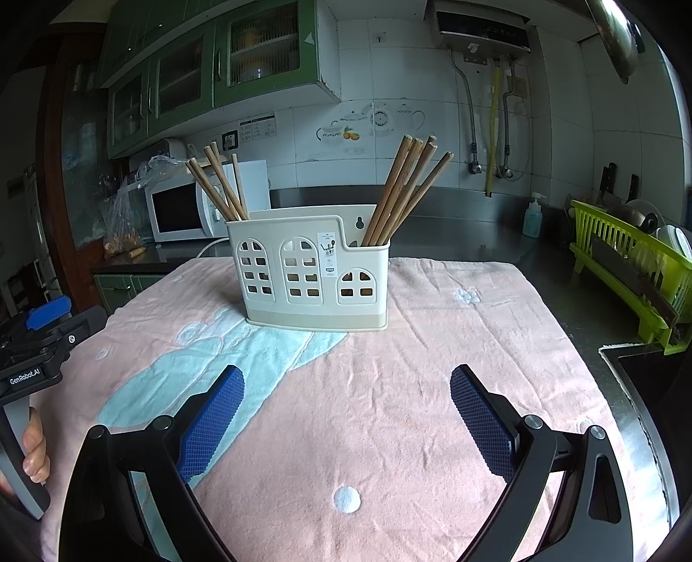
closer to camera: the spot at [304, 168] or the cream plastic utensil holder at [312, 277]?
Answer:
The cream plastic utensil holder at [312, 277]
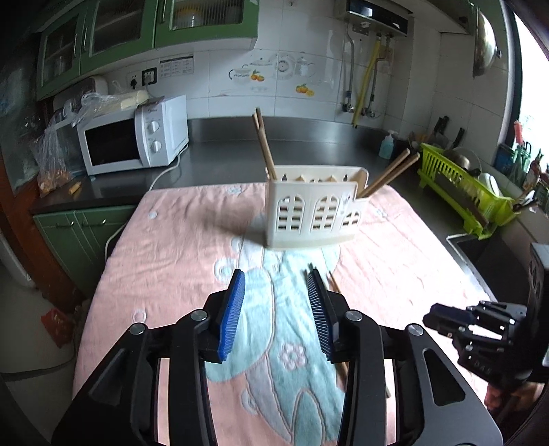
closer to camera: the spot at [176, 143] or the pink towel at [172, 247]?
Answer:
The pink towel at [172, 247]
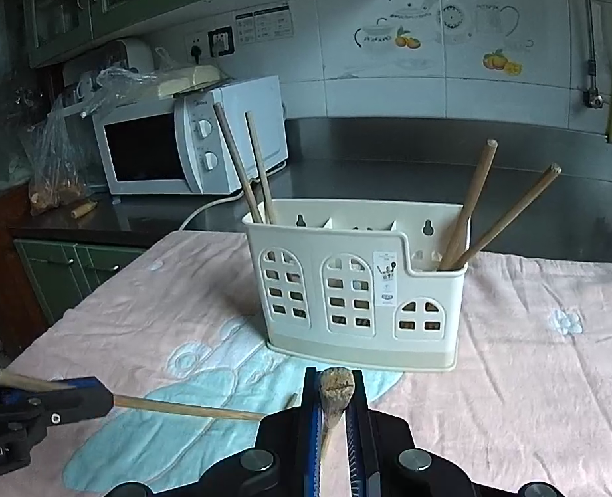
closer to camera: the microwave at [189, 140] or the spot at [367, 148]?
Answer:
The microwave at [189, 140]
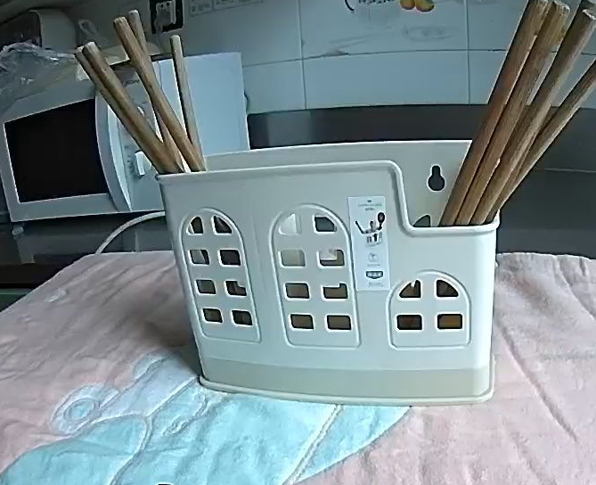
closer to camera: the spot at [482, 265] or the spot at [184, 234]?
Answer:
The spot at [482, 265]
